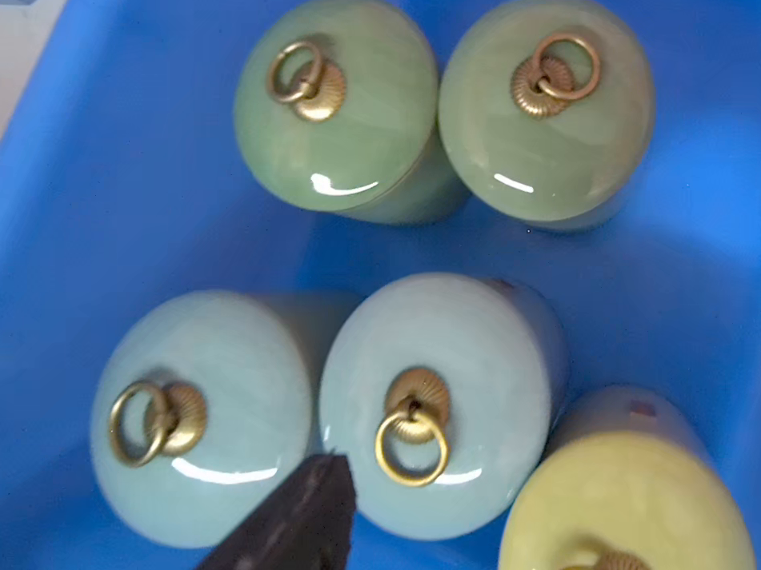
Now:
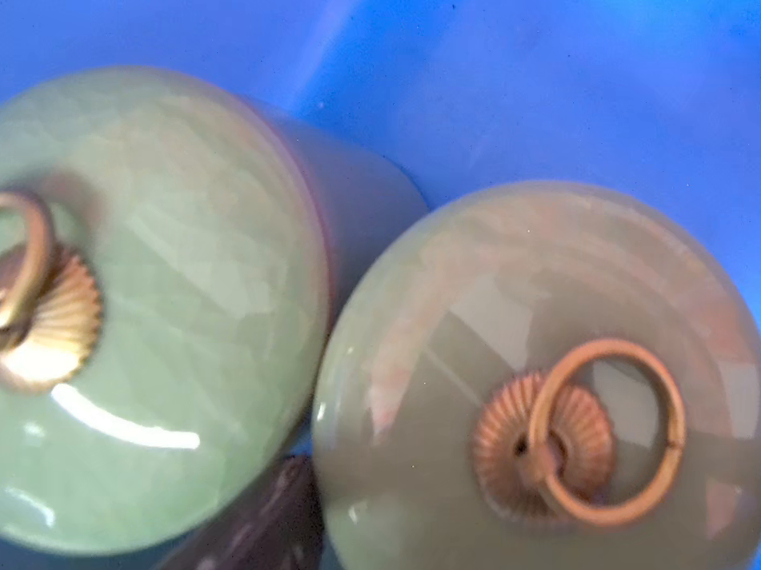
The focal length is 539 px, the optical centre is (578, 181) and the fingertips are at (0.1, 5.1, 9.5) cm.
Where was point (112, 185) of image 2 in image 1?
[343, 37]
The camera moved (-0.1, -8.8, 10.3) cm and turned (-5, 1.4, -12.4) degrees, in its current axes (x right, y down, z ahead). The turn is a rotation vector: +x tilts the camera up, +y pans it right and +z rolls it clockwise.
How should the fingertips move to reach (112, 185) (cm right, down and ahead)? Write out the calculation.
In image 1: (343, 37)
Lens distortion: small
With the camera's turn undone = (343, 37) rotated by (5, -1.4, 12.4) degrees = (363, -67)
Shift in y = -67 - 185 = -252 px
Pixels from centre = -67 - 181 = -248 px
Depth = (focal length × move down - pixels from centre × move ahead) / shift = (539 × (-8.8) - (-248) × 10.3) / (-252) = (-4743.2 - (-2554.4)) / (-252) = -2188.8 / (-252) = 8.7 cm
Right of the camera = (x - centre x) × depth / focal length = (112 - 578) × 8.7 / 539 = -7.5 cm
Down from the camera = (y - centre y) × depth / focal length = (185 - 181) × 8.7 / 539 = 0.1 cm
Offset = (right, down, depth) - fingertips = (-7.5, 0.1, 8.7) - (0.1, 5.1, 9.5) = (-7.6, -5.0, -0.8) cm
Between the fingers? no
